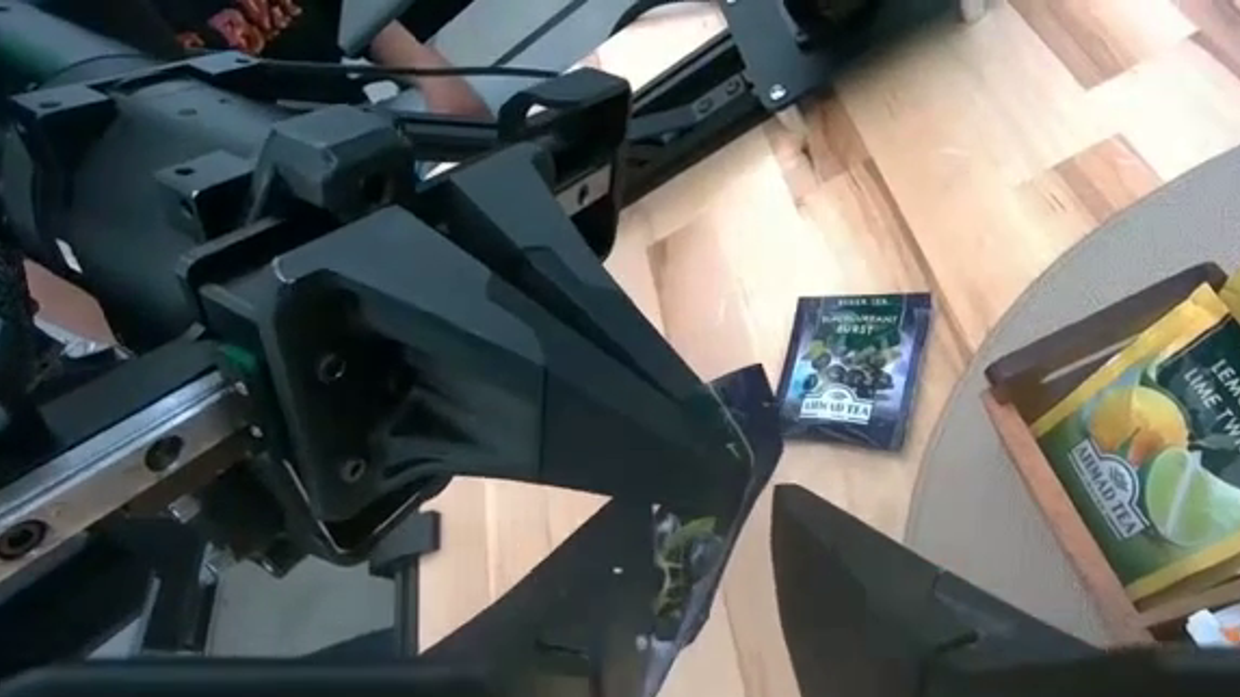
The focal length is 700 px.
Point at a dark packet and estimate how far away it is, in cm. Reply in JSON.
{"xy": [858, 345], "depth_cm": 32.3}
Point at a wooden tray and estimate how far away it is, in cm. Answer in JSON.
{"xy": [1039, 371], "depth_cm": 22.2}
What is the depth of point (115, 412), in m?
0.11
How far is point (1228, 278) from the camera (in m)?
0.19
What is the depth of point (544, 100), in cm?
17.1
